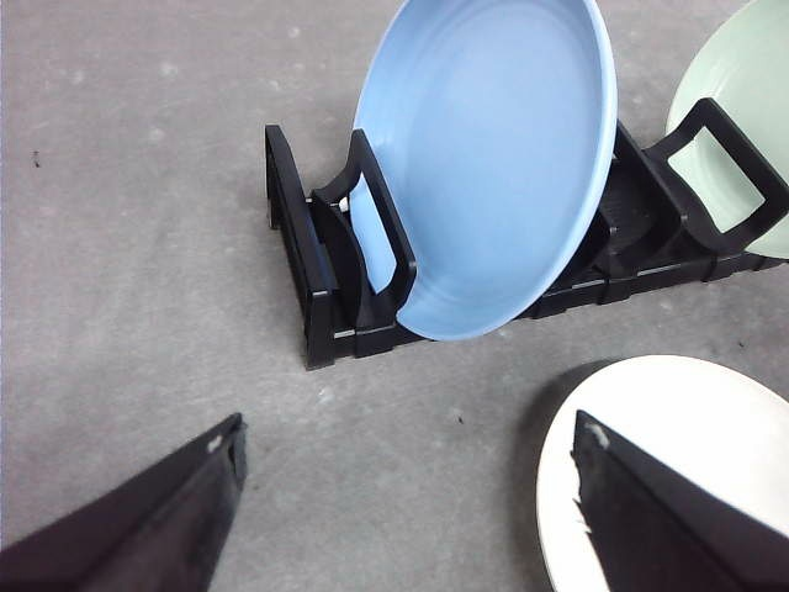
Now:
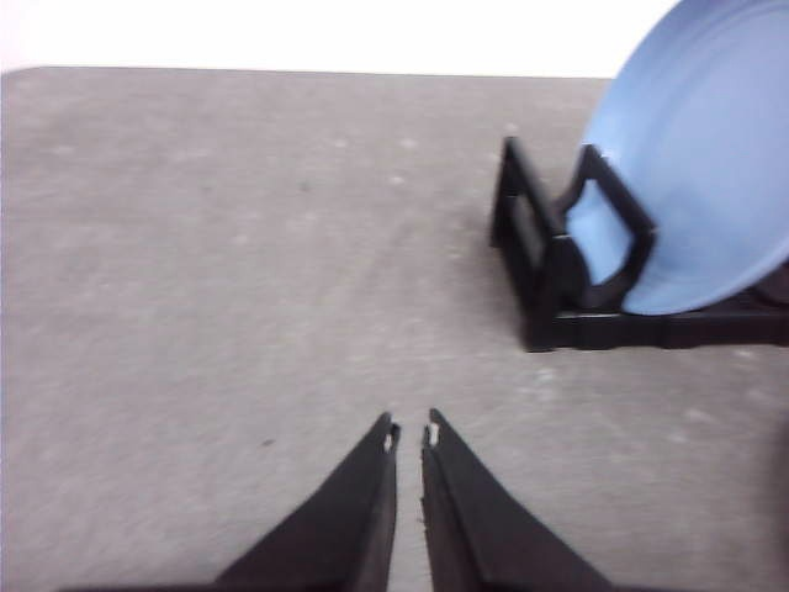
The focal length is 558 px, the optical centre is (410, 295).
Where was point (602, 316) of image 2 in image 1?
[376, 330]
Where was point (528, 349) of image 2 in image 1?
[309, 367]
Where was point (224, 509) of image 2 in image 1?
out of view
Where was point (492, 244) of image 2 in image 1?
[272, 227]
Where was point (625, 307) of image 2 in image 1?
[399, 320]
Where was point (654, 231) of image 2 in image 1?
[413, 264]
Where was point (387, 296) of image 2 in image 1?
[154, 322]
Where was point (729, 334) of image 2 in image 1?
hidden
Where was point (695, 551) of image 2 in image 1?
[442, 560]
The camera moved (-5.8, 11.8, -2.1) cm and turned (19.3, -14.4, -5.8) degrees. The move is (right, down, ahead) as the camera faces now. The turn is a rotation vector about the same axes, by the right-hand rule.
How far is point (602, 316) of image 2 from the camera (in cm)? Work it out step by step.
Same point in image 1: (376, 330)
Lens distortion: small
With the camera's turn undone = (376, 330) rotated by (-19.3, 14.4, 5.8) degrees = (508, 537)
Disparity in y = 537 − 316 = 221 px
Pixels from centre = 537 − 295 = 242 px
Depth = (focal length × move down − pixels from centre × move ahead) ÷ disparity = (558 × 11.8 − 242 × (-2.1)) ÷ 221 = (6584.4 − (-508.2)) ÷ 221 = 7092.6 ÷ 221 = 32.1 cm
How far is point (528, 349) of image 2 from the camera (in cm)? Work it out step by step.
Same point in image 1: (309, 367)
Lens distortion: small
With the camera's turn undone = (309, 367) rotated by (-19.3, 14.4, 5.8) degrees = (431, 568)
Disparity in y = 568 − 349 = 219 px
Pixels from centre = 568 − 295 = 273 px
Depth = (focal length × move down − pixels from centre × move ahead) ÷ disparity = (558 × 11.8 − 273 × (-2.1)) ÷ 219 = (6584.4 − (-573.3)) ÷ 219 = 7157.7 ÷ 219 = 32.7 cm
